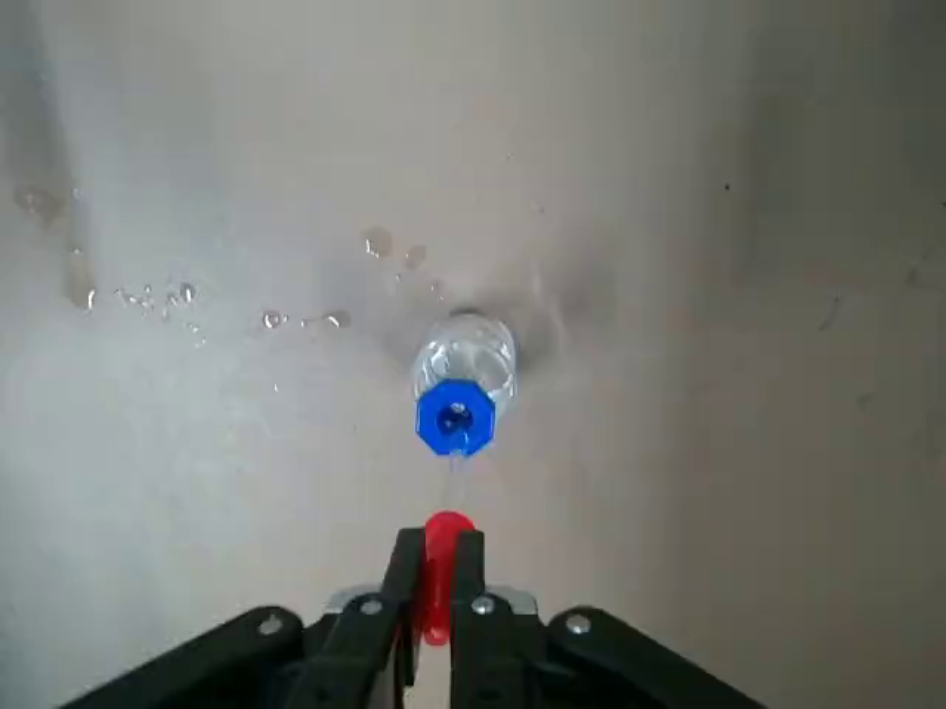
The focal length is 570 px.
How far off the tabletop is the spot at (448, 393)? 10.5 centimetres
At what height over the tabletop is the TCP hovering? 20.4 centimetres
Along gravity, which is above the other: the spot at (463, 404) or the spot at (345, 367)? the spot at (463, 404)
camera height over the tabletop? 33.8 centimetres
